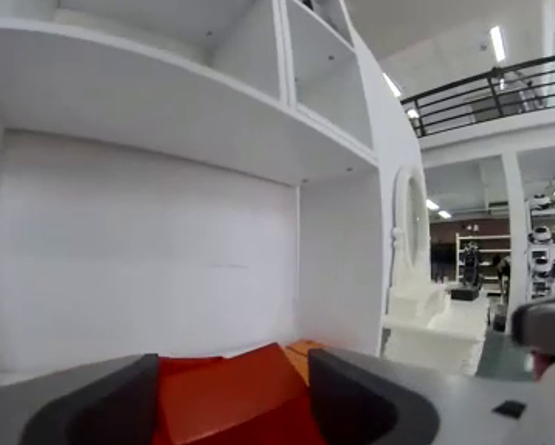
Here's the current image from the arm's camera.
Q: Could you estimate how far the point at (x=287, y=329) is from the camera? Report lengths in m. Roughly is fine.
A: 0.60 m
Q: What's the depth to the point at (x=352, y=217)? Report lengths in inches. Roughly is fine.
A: 21 in
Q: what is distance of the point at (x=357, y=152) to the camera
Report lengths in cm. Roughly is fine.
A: 44 cm
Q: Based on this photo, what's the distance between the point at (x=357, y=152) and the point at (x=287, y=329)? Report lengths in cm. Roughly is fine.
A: 46 cm
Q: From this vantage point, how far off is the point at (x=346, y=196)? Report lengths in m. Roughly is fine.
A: 0.55 m
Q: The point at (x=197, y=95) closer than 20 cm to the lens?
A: no
